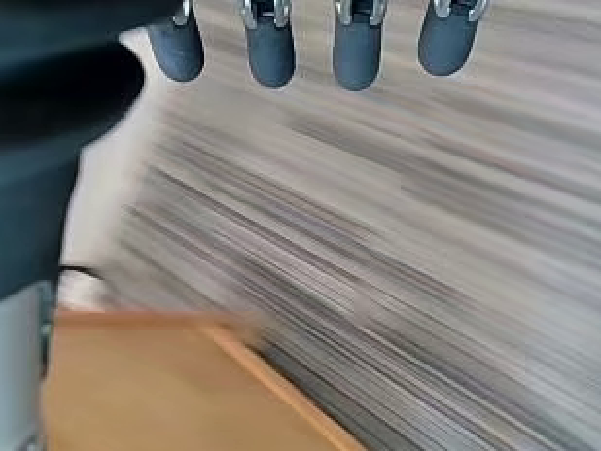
Are the camera and the spot at pixel (39, 424) separated by more than 100 millimetres?
no
depth from camera for the spot at pixel (259, 389)
Looks like 580 millimetres.
Kindly provide the distance between the spot at pixel (39, 424) and the spot at pixel (259, 389).
Just about 514 millimetres.
depth of the spot at pixel (222, 343)
I'd estimate 670 millimetres.
